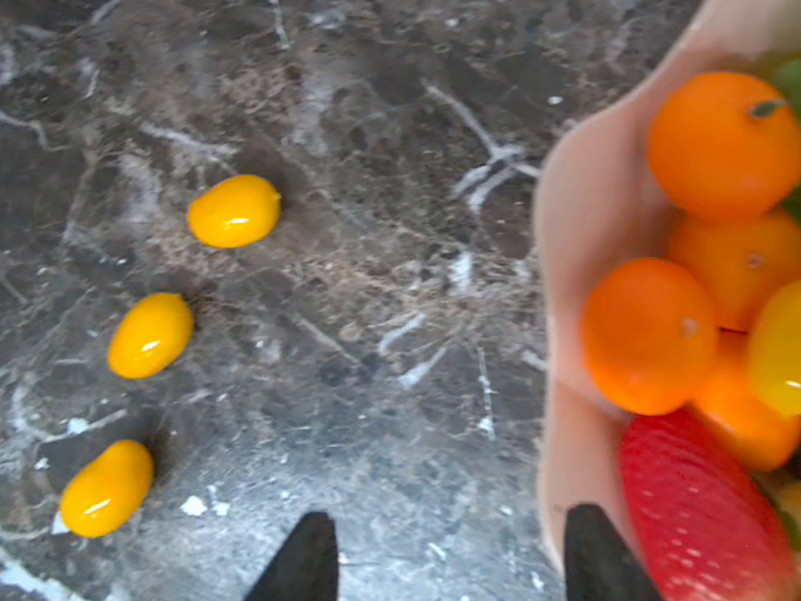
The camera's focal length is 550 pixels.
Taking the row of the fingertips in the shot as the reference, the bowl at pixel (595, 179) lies above it.
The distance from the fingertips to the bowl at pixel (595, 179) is 10.9 cm.
